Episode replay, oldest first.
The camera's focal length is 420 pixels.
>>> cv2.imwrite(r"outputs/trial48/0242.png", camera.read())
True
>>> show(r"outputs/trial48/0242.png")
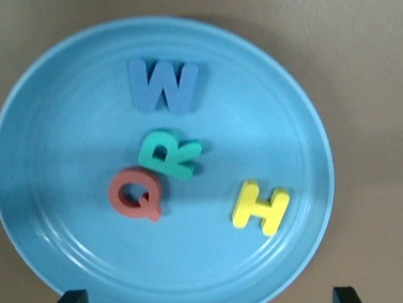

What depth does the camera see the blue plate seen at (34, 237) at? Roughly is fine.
around 265 millimeters
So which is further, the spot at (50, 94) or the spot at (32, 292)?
the spot at (32, 292)
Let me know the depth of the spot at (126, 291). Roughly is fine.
around 280 millimeters
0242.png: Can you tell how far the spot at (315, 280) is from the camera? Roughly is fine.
around 285 millimeters
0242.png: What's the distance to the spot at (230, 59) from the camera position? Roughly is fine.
around 226 millimeters
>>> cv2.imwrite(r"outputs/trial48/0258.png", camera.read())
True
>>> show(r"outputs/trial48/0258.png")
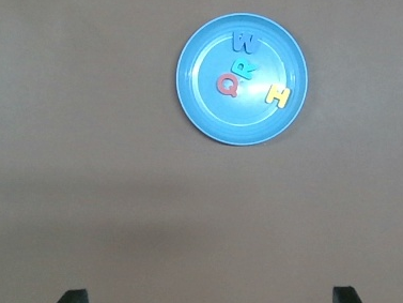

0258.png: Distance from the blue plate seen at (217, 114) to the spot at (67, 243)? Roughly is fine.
around 309 millimeters
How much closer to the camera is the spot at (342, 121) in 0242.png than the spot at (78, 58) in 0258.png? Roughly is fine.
411 millimeters
